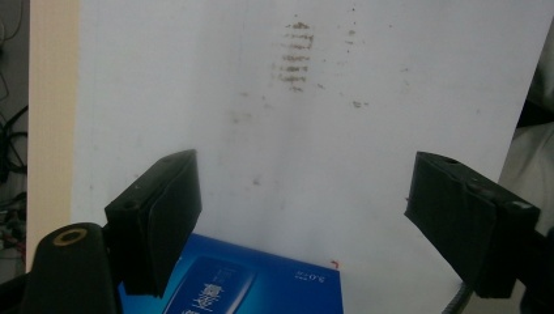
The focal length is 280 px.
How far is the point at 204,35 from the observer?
12.53 inches

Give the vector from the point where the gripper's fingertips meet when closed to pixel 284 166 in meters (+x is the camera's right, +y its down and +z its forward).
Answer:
(-0.002, 0.003, 0.215)

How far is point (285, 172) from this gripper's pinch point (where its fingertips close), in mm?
216

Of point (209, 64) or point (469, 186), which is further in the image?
point (209, 64)

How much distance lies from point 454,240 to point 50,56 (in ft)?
1.529

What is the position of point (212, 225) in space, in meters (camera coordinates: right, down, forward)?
(-0.081, 0.085, 0.352)

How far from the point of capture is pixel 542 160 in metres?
0.414

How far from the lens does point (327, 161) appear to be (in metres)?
0.321

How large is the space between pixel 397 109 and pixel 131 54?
311 millimetres

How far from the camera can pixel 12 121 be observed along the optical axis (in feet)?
4.018

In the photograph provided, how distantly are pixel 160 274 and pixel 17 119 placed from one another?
1.597m

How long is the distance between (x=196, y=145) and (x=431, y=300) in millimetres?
331

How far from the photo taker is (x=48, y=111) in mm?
372

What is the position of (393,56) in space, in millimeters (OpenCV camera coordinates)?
(122, -105, 295)

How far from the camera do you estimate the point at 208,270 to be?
0.288 meters

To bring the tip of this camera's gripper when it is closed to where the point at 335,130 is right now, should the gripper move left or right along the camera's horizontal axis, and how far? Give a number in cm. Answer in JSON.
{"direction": "right", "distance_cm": 5.4}

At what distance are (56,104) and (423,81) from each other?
447mm

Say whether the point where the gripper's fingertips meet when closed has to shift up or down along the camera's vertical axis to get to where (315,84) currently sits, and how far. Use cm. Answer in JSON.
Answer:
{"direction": "up", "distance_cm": 8.7}

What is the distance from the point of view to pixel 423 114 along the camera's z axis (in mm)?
300

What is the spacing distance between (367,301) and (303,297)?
0.108 m

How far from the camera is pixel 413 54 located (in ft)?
0.960

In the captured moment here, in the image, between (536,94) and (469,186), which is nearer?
(469,186)

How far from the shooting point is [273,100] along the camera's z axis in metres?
0.319

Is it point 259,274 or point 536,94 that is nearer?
point 259,274

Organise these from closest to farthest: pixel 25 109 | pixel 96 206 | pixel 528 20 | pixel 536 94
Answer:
pixel 528 20 → pixel 96 206 → pixel 536 94 → pixel 25 109

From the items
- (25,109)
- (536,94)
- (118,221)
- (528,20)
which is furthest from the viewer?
(25,109)

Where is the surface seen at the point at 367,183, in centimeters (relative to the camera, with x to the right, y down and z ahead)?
(10.2, 3.0, 31.9)
